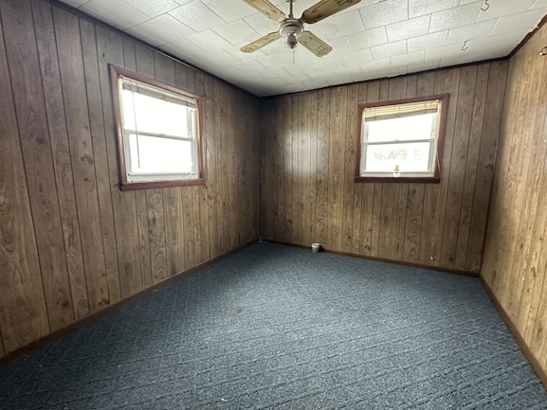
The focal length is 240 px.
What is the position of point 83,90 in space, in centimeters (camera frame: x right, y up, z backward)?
(-143, 87, -186)

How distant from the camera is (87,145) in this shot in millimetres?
1894

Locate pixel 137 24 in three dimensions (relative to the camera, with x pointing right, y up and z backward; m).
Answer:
(-1.06, 1.42, -1.93)

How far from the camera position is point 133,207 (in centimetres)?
223

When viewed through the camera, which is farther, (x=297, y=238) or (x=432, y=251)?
(x=297, y=238)

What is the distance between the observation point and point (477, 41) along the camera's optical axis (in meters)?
2.10

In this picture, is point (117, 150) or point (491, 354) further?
point (117, 150)

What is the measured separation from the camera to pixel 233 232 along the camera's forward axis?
357 centimetres

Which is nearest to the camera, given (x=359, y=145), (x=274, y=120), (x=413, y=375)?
(x=413, y=375)

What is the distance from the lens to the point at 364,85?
3.08 metres

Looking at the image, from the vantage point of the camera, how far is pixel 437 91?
2.72 meters

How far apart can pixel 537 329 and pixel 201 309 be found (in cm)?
240

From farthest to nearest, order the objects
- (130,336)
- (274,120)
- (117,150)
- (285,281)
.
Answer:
(274,120) → (285,281) → (117,150) → (130,336)

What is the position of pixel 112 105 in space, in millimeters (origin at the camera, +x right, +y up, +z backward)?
(-1341, 826, -2036)

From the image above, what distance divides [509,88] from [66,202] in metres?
4.02

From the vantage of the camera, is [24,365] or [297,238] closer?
[24,365]

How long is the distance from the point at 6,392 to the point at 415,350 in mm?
2431

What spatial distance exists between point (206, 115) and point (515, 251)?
10.8 ft

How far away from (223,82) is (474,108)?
294 centimetres

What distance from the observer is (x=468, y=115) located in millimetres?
2597

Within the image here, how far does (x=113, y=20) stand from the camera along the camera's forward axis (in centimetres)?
189

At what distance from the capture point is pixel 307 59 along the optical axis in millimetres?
2496

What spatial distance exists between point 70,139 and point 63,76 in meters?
0.44
